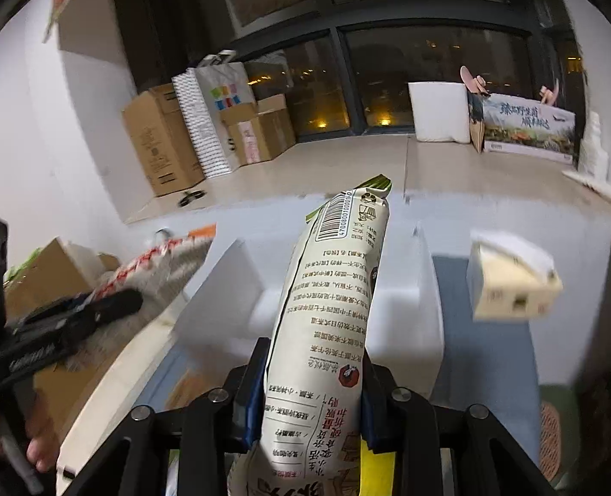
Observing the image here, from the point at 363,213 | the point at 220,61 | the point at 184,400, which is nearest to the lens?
the point at 363,213

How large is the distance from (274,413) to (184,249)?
6.03 inches

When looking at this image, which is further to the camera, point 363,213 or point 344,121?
point 344,121

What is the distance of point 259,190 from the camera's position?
0.58 m

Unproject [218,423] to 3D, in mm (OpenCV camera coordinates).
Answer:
(-25, 49, 59)

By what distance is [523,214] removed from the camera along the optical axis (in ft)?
1.06

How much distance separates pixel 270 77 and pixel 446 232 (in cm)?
87.4

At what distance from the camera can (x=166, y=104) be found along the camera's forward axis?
0.67 meters

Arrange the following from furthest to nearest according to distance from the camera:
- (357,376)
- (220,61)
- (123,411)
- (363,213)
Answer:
(220,61) > (123,411) > (363,213) > (357,376)

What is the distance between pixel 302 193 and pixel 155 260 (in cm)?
35.2

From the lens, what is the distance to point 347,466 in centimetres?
6.3

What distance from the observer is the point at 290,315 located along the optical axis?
90 millimetres

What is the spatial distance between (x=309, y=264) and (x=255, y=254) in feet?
1.11

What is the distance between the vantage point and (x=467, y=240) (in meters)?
0.40

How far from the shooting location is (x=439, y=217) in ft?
1.31

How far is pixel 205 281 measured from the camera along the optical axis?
33.6 cm

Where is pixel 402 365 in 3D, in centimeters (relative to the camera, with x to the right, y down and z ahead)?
(8.0, 9.5, 18.9)

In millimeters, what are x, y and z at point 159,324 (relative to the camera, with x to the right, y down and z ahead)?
(-560, 279, 865)

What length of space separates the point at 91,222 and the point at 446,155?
4.395 feet

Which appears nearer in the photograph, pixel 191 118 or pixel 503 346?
pixel 503 346

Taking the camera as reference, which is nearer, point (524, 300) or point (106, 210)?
point (524, 300)

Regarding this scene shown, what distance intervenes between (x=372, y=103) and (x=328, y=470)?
0.98 metres

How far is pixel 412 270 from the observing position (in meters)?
0.37
